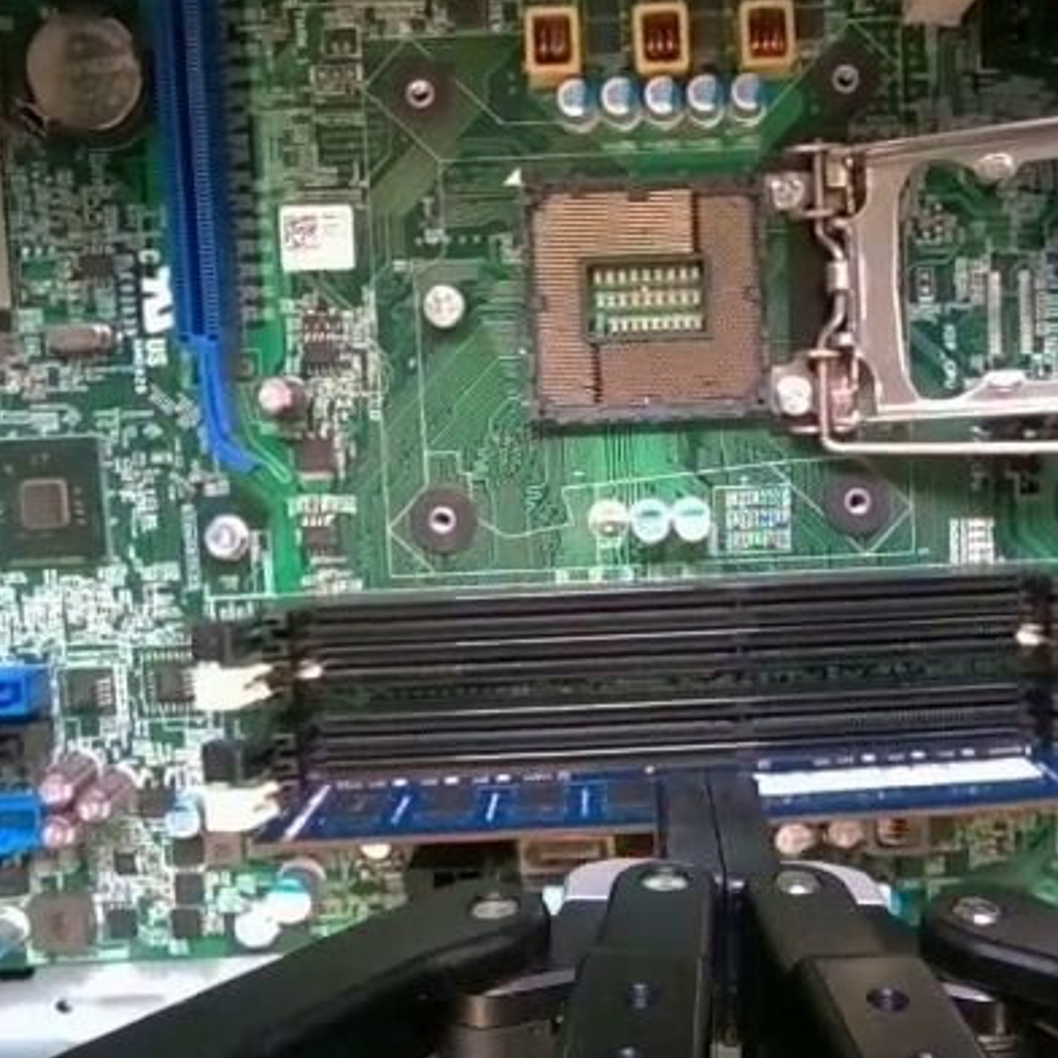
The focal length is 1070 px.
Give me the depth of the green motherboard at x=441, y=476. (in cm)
The green motherboard at x=441, y=476 sits about 19.2 cm away.
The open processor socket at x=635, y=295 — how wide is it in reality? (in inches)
Roughly 1.6 in.
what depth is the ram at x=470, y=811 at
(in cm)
Its depth is about 17.3 cm.
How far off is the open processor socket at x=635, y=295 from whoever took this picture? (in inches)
7.4 in.
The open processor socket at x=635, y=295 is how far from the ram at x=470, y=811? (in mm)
It comes to 92 mm.
